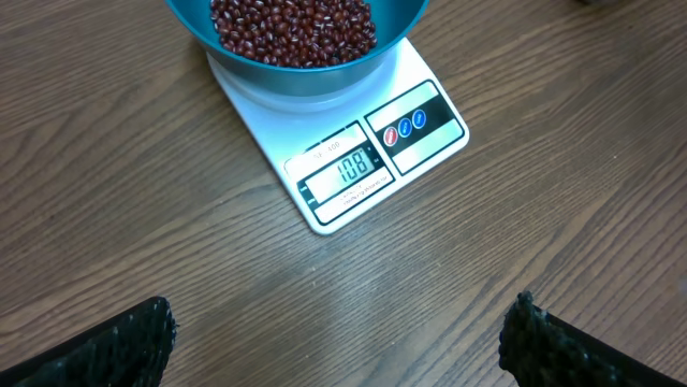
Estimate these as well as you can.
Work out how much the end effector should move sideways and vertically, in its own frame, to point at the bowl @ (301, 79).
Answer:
left 2.5 cm; up 4.3 cm
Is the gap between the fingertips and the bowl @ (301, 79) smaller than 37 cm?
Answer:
yes
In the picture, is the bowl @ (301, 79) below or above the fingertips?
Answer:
above
